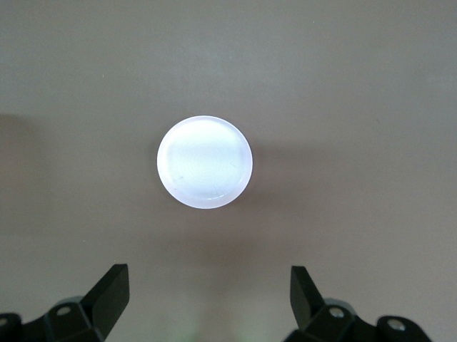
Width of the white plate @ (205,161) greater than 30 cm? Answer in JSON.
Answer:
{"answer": false}
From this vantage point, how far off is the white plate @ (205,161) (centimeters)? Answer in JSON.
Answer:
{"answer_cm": 55.1}
